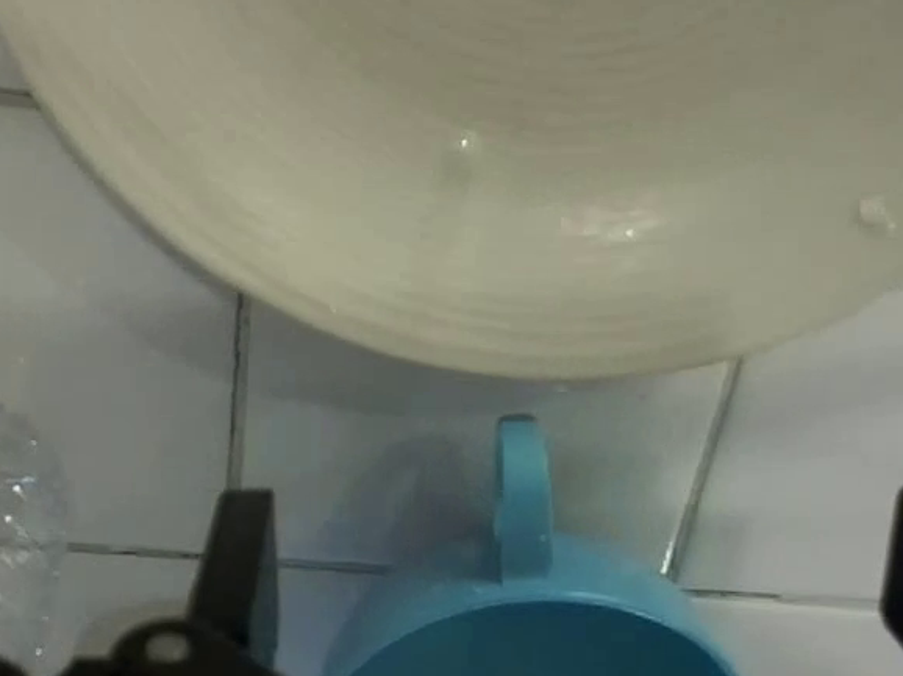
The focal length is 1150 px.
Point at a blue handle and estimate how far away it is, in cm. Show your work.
Pixel: (524, 501)
Edges: (523, 416), (523, 578)
Apparent span = 578 - 416 = 162 px
Physical span ≈ 3.3 cm
Depth = focal length * physical span / apparent span = 1150 * 3.3 / 162 = 23.4 cm
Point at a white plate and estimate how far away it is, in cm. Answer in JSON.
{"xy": [566, 88], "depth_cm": 21.8}
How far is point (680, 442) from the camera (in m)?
0.268
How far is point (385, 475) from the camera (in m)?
0.273
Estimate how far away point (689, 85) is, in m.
0.217
